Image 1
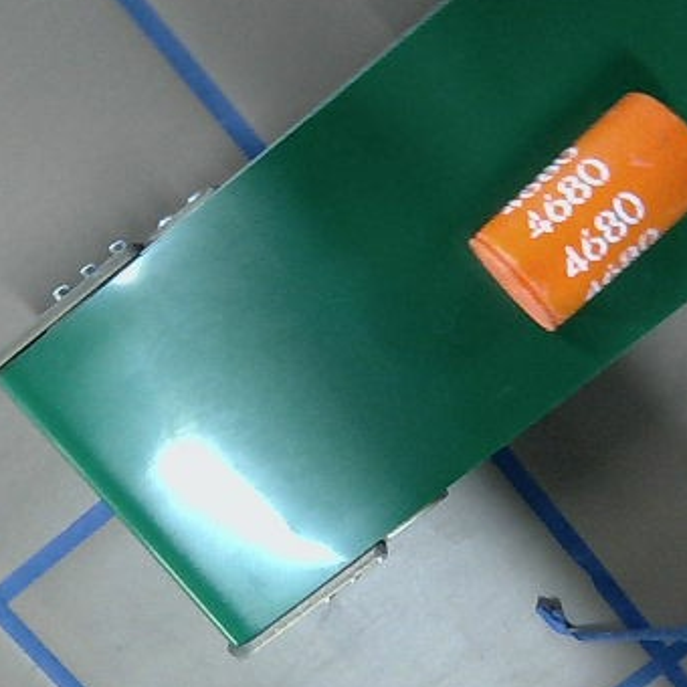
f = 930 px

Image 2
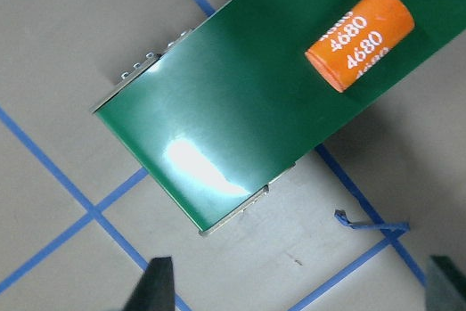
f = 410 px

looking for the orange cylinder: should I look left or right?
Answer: right
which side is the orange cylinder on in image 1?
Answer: right
